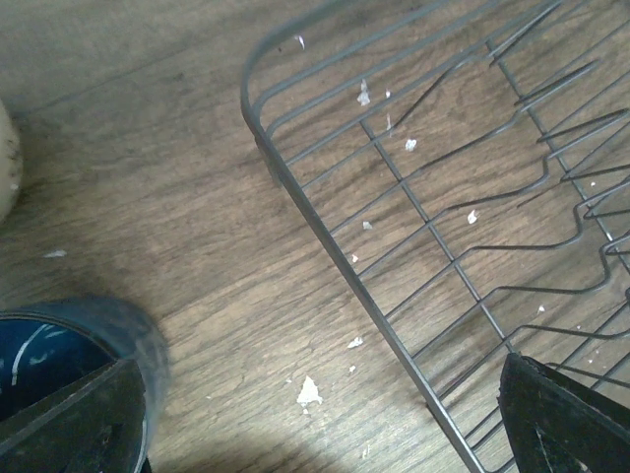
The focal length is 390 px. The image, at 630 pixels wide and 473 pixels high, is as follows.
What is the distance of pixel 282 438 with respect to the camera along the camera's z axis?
235mm

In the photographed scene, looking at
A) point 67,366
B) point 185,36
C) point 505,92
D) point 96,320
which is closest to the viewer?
point 96,320

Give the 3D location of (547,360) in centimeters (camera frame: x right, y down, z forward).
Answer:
(16.6, 8.7, 27.7)

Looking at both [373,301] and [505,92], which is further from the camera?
[505,92]

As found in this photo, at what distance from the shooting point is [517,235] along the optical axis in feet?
0.902

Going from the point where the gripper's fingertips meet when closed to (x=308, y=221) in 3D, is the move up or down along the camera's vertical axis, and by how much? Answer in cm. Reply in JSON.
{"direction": "up", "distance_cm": 4.6}

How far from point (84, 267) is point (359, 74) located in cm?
20.6

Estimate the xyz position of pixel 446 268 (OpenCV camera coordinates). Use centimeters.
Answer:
(8.6, 1.9, 26.1)

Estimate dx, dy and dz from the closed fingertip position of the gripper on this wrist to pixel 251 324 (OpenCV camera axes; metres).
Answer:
(-0.041, 0.017, 0.139)

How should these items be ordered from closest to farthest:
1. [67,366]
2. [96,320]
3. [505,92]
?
[96,320]
[67,366]
[505,92]

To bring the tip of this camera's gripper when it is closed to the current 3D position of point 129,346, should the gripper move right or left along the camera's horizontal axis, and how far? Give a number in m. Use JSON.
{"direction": "left", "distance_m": 0.078}

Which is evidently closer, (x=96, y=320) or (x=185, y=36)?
(x=96, y=320)

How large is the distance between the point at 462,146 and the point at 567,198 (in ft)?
0.308

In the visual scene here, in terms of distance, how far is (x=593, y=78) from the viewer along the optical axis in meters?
0.295

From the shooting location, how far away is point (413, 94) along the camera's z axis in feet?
0.862

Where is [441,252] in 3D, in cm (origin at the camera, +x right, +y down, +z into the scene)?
(8.3, 0.9, 26.2)

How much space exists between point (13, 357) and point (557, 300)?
0.343 m

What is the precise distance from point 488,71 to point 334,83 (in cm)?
11.7

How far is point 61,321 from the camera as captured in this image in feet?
0.459

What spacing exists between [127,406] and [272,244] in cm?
15.5

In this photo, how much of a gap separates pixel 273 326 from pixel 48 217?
14.1 cm

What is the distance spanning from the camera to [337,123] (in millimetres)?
250

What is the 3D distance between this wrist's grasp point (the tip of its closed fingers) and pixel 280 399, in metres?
0.156

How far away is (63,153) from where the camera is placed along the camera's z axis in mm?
215

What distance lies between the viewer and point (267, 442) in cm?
23.3

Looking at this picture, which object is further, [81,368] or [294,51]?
[294,51]

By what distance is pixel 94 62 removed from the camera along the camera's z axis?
0.723 feet
